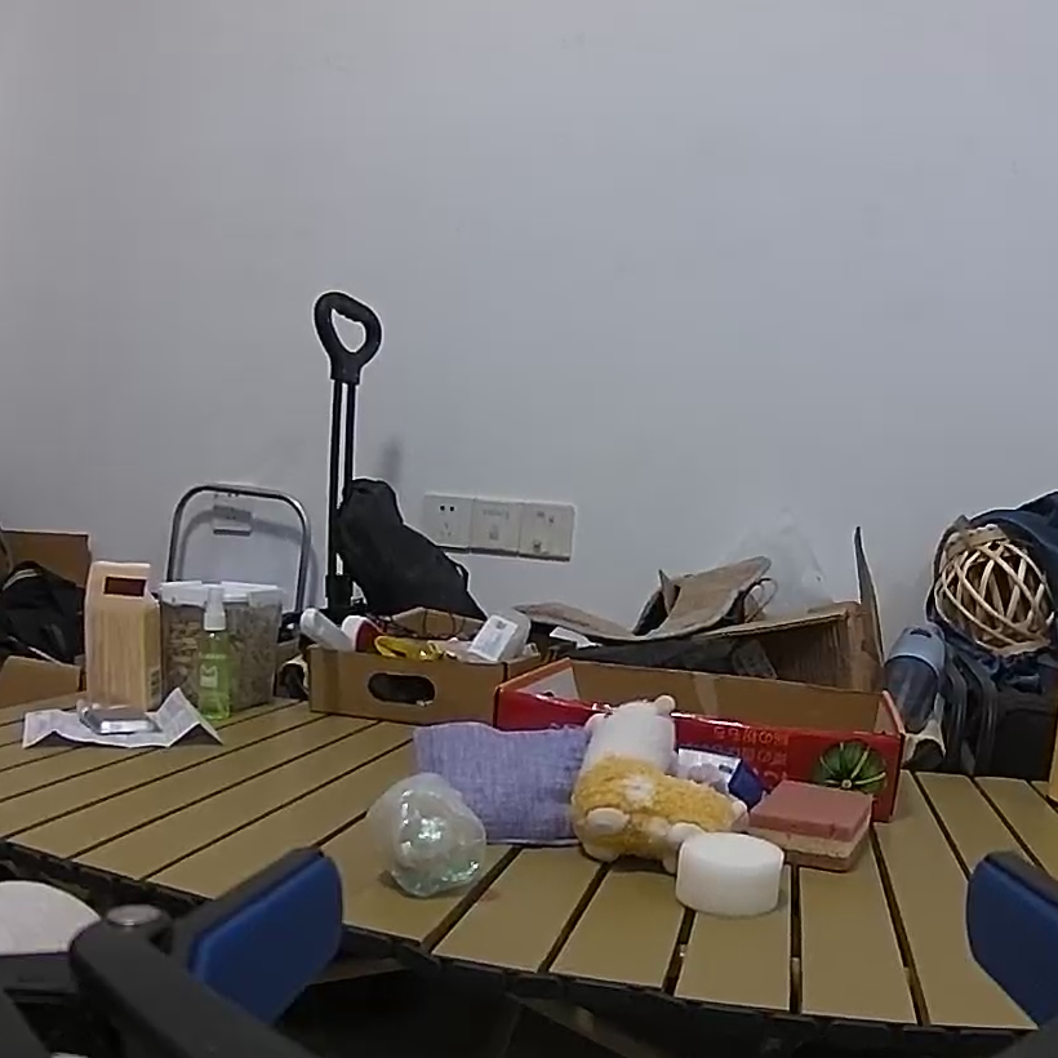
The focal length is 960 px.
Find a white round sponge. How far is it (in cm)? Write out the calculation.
Location: (728, 874)
Edges: (675, 873), (788, 877)
Apparent size = sqrt((788 - 675)^2 + (877 - 873)^2) = 113 px
Actual size ≈ 6.4 cm
Distance from the camera = focal length * actual size / apparent size = 960 * 6.4 / 113 = 54.4 cm
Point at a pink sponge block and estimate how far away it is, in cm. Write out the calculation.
Location: (812, 810)
Edges: (748, 814), (867, 836)
Apparent size = sqrt((867 - 748)^2 + (836 - 814)^2) = 121 px
Actual size ≈ 8.1 cm
Distance from the camera = focal length * actual size / apparent size = 960 * 8.1 / 121 = 64.3 cm
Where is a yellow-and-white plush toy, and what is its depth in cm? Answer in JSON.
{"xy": [641, 786], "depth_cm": 58.5}
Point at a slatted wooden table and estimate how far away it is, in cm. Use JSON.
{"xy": [267, 800], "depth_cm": 64.2}
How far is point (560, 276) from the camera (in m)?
1.497
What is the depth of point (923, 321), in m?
1.429
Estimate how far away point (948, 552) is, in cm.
134.9
